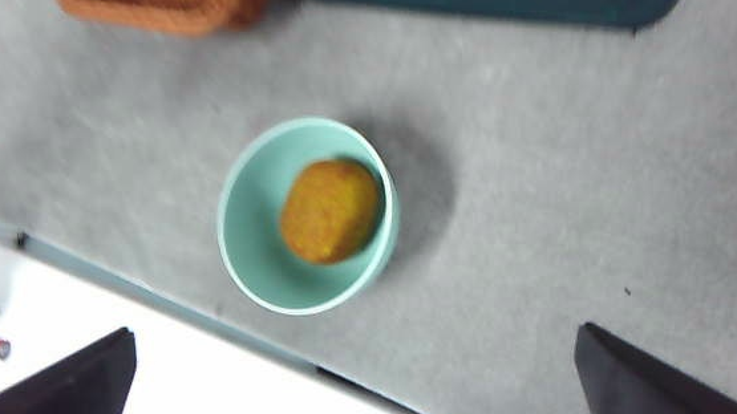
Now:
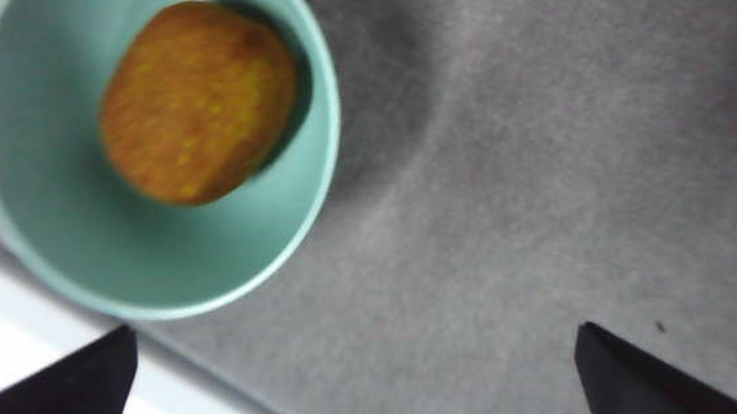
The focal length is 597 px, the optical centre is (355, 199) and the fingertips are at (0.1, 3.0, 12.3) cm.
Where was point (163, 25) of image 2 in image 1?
[308, 172]
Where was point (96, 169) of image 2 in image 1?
[277, 256]
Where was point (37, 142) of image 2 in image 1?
[250, 241]
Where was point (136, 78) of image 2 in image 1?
[296, 199]
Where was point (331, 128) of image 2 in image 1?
[396, 210]
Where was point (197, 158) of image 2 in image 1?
[327, 230]
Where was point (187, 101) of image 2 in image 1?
[320, 202]
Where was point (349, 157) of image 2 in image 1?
[416, 228]
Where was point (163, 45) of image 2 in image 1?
[308, 180]
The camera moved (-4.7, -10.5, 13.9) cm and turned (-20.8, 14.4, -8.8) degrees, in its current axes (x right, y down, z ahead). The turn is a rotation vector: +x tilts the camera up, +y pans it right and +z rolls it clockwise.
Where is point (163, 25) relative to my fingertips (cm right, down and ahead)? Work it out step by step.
In image 1: (308, 172)
Lens distortion: small
Without the rotation = (308, 172) rotated by (20.8, -14.4, 8.8) degrees = (161, -89)
Parallax in y = -89 - 25 = -114 px
Pixels from centre = -89 - 199 = -288 px
Depth = (focal length * move down - pixels from centre * move ahead) / parallax = (597 * (-10.5) - (-288) * 13.9) / (-114) = (-6268.5 - (-4003.2)) / (-114) = -2265.3 / (-114) = 19.9 cm
Right of the camera = (x - centre x) * depth / focal length = (163 - 355) * 19.9 / 597 = -6.4 cm
Down from the camera = (y - centre y) * depth / focal length = (25 - 199) * 19.9 / 597 = -5.8 cm
Offset = (right, down, depth) - fingertips = (-6.4, -5.8, 19.9) - (0.1, 3.0, 12.3) = (-6.5, -8.8, 7.6) cm
Between the fingers? no
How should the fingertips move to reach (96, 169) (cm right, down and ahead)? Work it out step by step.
In image 1: (277, 256)
Lens distortion: small
Without the rotation = (277, 256) rotated by (20.8, -14.4, 8.8) degrees = (117, 4)
Parallax in y = 4 - 169 = -165 px
Pixels from centre = 4 - 199 = -195 px
Depth = (focal length * move down - pixels from centre * move ahead) / parallax = (597 * (-10.5) - (-195) * 13.9) / (-165) = (-6268.5 - (-2710.5)) / (-165) = -3558 / (-165) = 21.6 cm
Right of the camera = (x - centre x) * depth / focal length = (96 - 355) * 21.6 / 597 = -9.4 cm
Down from the camera = (y - centre y) * depth / focal length = (169 - 199) * 21.6 / 597 = -1.1 cm
Offset = (right, down, depth) - fingertips = (-9.4, -1.1, 21.6) - (0.1, 3.0, 12.3) = (-9.5, -4.1, 9.3) cm
Between the fingers? no
